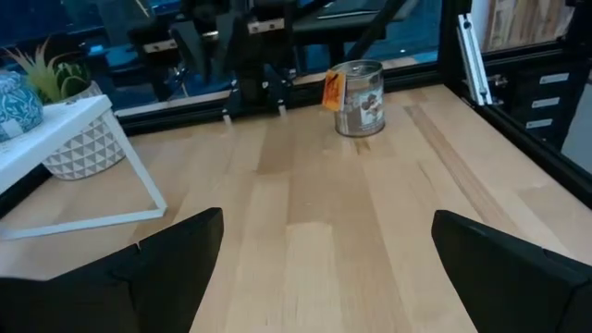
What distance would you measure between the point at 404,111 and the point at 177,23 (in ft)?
1.176

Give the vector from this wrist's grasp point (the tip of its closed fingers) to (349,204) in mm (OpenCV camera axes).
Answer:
(46, 20, 226)

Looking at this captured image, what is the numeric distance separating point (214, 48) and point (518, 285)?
0.361 metres

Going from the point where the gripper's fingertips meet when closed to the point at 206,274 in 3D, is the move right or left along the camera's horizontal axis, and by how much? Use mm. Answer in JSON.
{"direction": "left", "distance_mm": 39}

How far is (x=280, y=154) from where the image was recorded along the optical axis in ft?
1.485

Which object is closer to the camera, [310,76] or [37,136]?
[37,136]

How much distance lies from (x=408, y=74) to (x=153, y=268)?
0.606 metres

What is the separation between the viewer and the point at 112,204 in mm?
420

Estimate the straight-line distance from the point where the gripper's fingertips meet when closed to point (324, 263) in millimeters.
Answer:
180

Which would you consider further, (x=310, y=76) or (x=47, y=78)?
(x=310, y=76)

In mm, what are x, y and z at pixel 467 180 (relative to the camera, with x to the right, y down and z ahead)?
(188, 12, 332)

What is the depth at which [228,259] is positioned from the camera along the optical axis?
0.301m

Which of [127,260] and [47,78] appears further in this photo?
[47,78]

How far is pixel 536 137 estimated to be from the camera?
366 mm

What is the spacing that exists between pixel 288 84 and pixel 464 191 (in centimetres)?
40.2

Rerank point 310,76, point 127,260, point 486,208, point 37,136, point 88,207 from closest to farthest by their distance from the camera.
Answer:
point 127,260 → point 37,136 → point 486,208 → point 88,207 → point 310,76

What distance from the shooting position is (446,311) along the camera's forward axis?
0.727 ft

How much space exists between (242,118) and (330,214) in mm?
333

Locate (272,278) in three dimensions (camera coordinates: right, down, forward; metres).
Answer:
(-0.024, 0.100, 0.273)

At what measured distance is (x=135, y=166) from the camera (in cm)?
33.5

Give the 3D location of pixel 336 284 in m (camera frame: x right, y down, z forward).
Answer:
(0.032, 0.098, 0.256)

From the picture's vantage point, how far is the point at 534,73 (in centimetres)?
53.6

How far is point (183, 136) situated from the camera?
0.571 m

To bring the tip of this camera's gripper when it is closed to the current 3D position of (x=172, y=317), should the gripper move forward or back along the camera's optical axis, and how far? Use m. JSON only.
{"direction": "back", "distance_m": 0.035}

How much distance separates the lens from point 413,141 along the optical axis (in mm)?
415

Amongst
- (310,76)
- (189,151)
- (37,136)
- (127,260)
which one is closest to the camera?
(127,260)

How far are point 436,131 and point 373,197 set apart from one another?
0.548 ft
